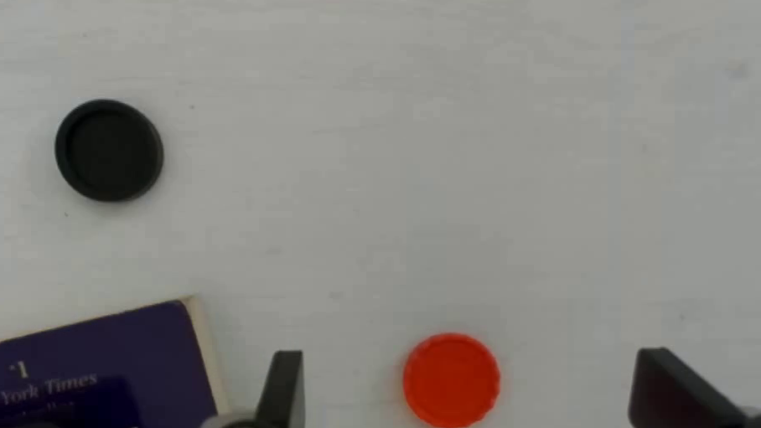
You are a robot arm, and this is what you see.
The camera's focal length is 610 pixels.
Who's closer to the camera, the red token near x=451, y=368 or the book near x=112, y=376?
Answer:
the book
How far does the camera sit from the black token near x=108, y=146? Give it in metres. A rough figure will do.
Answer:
0.19 m
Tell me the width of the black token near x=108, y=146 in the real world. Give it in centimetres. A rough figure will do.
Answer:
3 cm
